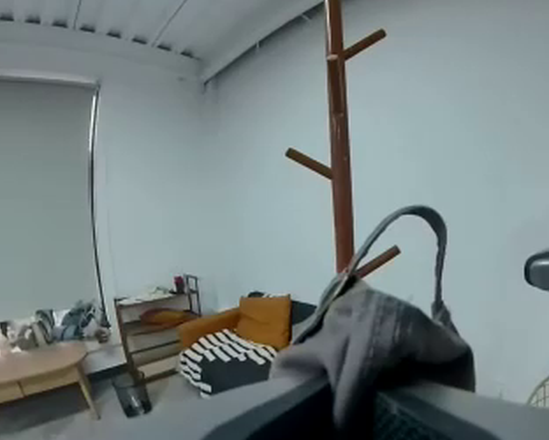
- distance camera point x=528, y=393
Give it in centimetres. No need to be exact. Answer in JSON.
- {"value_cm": 62}
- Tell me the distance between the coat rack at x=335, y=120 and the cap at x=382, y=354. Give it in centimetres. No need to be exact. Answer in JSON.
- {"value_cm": 37}
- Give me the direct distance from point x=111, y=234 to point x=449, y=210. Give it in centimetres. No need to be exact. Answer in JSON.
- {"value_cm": 217}
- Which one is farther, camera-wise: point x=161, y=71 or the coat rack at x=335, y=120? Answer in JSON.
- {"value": "point x=161, y=71"}
